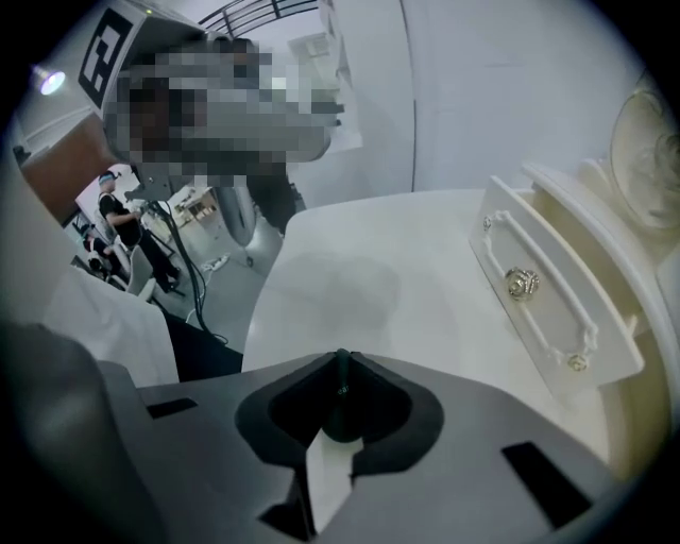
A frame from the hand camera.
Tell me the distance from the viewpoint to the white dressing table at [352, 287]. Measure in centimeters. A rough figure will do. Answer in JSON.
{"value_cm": 15}

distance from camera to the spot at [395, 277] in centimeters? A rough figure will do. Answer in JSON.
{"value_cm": 15}

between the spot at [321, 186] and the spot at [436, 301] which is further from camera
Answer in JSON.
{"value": "spot at [321, 186]"}

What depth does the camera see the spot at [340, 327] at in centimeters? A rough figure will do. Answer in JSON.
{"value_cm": 13}

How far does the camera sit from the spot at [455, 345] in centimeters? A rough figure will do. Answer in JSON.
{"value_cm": 10}

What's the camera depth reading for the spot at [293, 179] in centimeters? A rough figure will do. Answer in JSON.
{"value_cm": 77}

